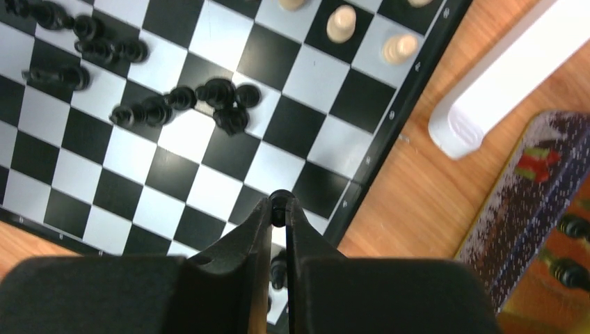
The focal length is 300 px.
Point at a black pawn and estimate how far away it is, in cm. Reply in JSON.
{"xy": [216, 92], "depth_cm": 18.2}
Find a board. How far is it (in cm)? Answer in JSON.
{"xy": [115, 191], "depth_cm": 21.0}
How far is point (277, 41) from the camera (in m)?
0.178
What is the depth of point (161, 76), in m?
0.188
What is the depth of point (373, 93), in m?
0.182
